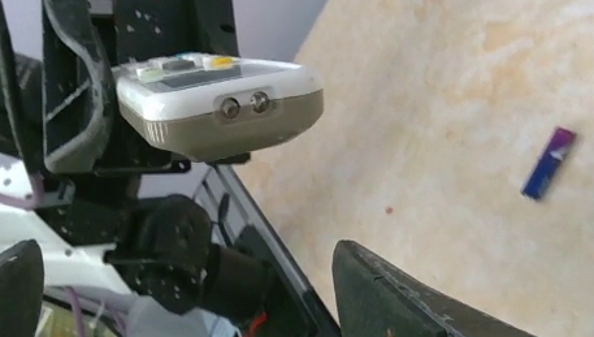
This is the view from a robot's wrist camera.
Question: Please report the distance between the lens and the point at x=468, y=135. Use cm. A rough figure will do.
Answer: 41 cm

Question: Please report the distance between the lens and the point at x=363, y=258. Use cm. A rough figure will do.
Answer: 13 cm

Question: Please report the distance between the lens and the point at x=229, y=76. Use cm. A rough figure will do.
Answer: 15 cm

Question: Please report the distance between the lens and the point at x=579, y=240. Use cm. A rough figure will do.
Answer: 32 cm

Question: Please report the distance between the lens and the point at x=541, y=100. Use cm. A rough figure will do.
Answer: 38 cm

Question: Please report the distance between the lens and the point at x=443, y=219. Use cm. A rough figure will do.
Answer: 40 cm

